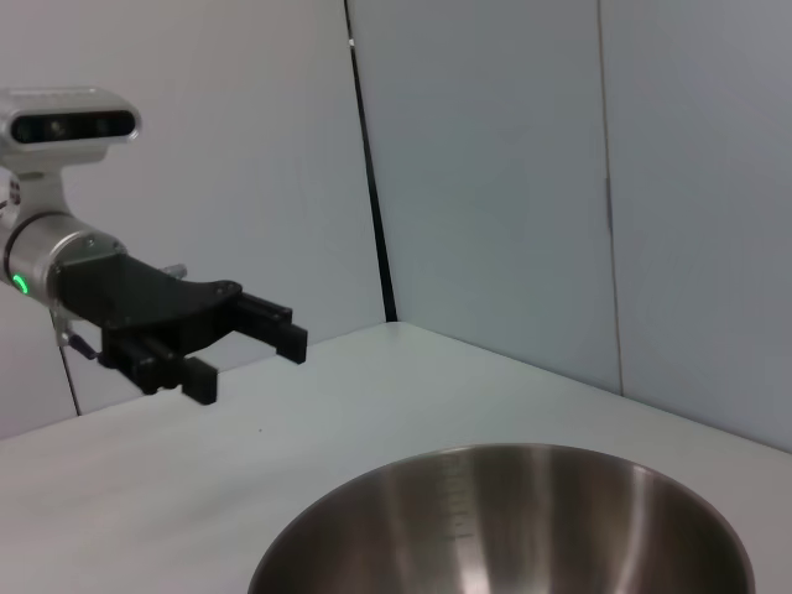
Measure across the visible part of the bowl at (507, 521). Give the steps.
Real size ≈ 20.8 cm
Opposite edges: (296, 518), (724, 518)
Apparent size = 724 - 296 = 428 px
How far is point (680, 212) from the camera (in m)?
0.598
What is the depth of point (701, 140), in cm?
56.4
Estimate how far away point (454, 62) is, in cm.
78.5
